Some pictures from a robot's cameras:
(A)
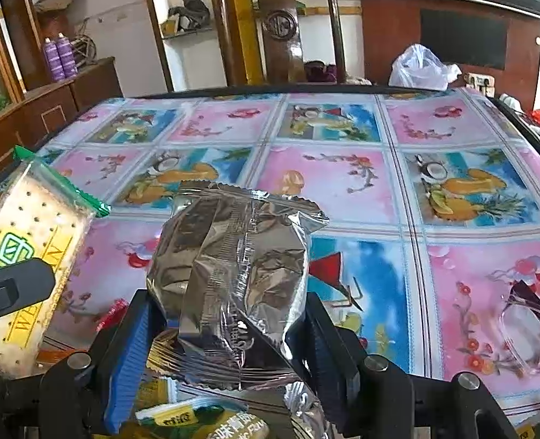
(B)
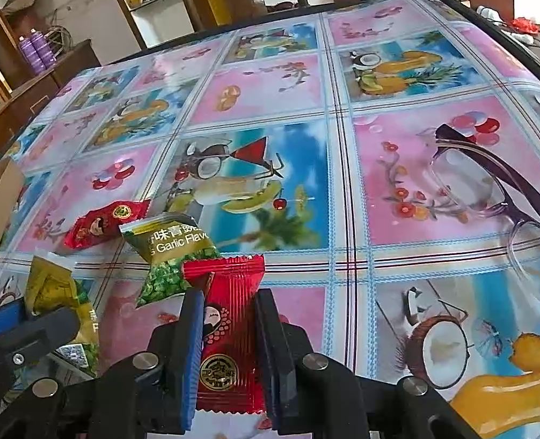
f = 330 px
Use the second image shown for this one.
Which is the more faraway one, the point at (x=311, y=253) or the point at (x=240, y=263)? Farther: the point at (x=311, y=253)
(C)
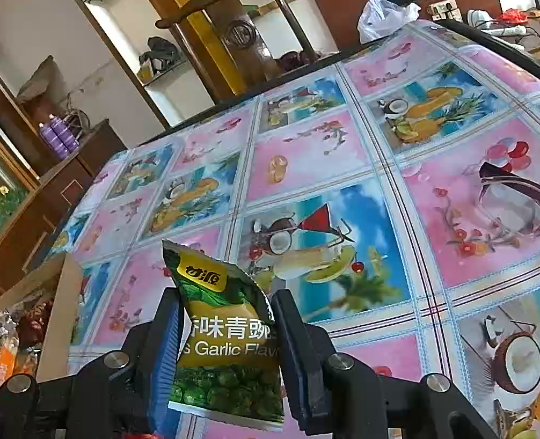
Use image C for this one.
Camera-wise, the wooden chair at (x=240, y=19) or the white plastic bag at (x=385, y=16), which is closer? The wooden chair is closer.
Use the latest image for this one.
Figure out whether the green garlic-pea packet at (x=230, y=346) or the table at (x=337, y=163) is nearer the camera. The green garlic-pea packet, I think.
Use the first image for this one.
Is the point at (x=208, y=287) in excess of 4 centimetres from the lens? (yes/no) Yes
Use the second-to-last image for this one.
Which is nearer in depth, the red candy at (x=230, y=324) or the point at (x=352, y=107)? The red candy at (x=230, y=324) is nearer the lens.
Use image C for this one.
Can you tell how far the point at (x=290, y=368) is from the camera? It's about 8.6 centimetres away.
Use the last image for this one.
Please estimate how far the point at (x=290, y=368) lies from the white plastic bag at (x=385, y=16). Around 157.7 centimetres.
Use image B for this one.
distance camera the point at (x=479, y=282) 13.7 centimetres, roughly.
